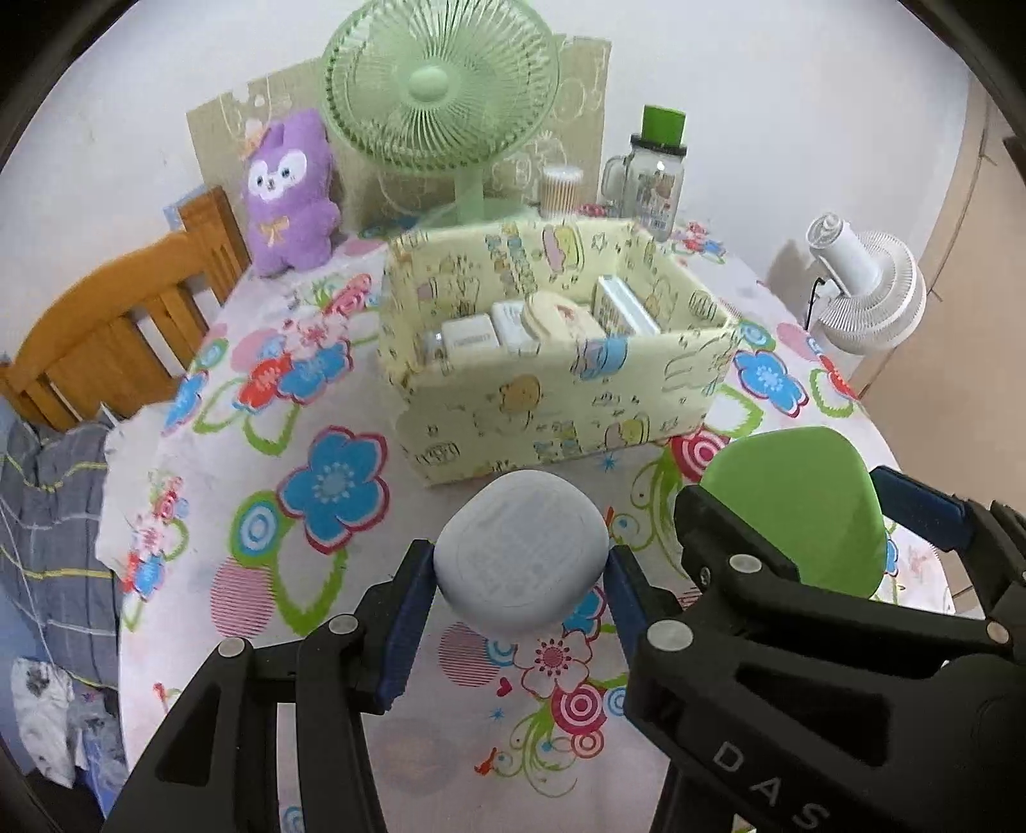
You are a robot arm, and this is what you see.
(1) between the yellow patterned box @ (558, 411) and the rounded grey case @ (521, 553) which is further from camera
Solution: The yellow patterned box.
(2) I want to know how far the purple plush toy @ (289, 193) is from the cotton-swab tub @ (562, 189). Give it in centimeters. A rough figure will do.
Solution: ~34 centimeters.
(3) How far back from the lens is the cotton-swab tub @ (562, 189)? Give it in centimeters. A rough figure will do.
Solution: ~43 centimeters.
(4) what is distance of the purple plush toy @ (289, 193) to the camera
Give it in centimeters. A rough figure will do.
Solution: ~34 centimeters.
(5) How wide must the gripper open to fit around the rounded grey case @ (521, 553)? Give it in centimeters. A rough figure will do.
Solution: ~5 centimeters.
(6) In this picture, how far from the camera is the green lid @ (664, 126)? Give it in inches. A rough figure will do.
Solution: ~13 inches.
